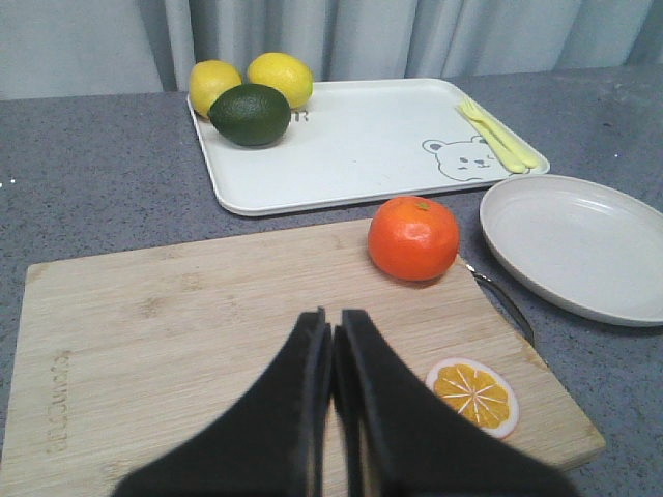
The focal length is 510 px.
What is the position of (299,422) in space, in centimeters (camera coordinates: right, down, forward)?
(-0.4, 2.7, 7.0)

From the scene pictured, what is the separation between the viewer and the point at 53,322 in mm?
333

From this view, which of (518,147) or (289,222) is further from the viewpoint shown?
(518,147)

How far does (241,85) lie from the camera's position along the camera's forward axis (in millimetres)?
536

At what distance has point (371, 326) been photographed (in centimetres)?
10.7

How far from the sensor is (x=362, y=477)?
3.10 inches

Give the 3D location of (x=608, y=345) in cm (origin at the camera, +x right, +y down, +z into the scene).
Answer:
(21.0, 9.1, 39.1)

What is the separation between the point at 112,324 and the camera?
0.337m

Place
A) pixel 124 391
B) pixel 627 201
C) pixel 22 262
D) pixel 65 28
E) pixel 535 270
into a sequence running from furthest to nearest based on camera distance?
pixel 65 28 > pixel 627 201 > pixel 535 270 > pixel 22 262 > pixel 124 391

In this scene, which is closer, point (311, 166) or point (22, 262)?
point (22, 262)

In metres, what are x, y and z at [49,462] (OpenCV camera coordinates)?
(-0.146, 0.122, 0.264)

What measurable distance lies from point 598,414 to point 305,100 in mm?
450

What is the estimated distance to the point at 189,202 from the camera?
47.5 cm

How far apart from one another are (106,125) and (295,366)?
0.554 meters

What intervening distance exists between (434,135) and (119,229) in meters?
0.382

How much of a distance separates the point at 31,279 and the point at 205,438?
353mm

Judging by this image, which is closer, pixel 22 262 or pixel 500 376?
pixel 500 376

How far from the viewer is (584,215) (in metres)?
0.517

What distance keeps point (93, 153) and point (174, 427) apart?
33.7 cm

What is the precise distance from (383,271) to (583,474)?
0.186 m

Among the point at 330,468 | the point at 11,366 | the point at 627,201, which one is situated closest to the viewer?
the point at 330,468

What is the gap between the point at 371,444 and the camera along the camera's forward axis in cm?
6.9

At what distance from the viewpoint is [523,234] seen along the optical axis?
485 millimetres
